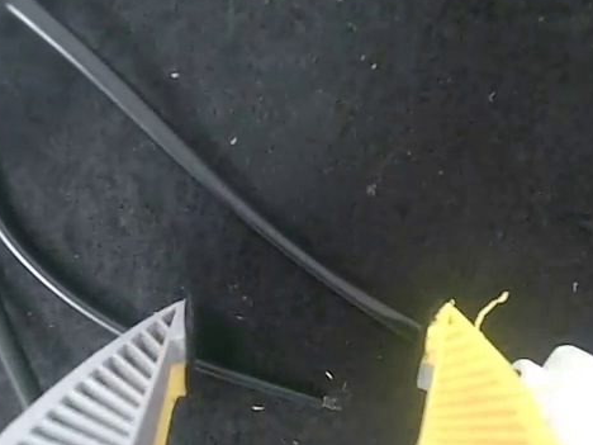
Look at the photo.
From this vantage point, how far off is point (370, 306)?
(a) 7.0 centimeters
(b) 23.8 centimeters
(c) 43.8 centimeters
(d) 13.0 centimeters

d

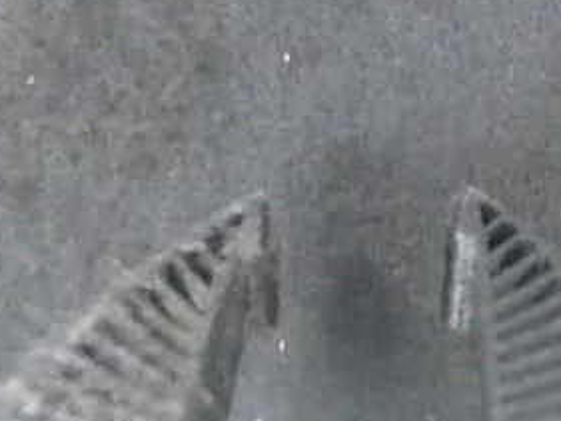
From this vantage point, how far off is point (506, 2)?
(a) 13.1 centimeters
(b) 20.4 centimeters

a

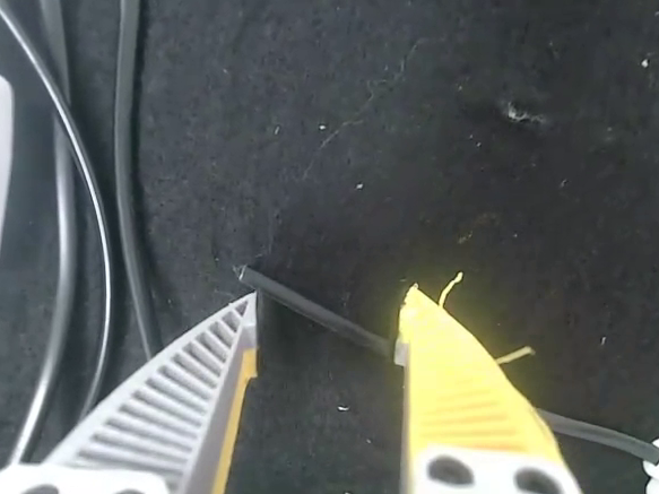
From this vantage point, how far off is point (113, 260)?
(a) 6.3 centimeters
(b) 9.0 centimeters
(c) 12.8 centimeters

c

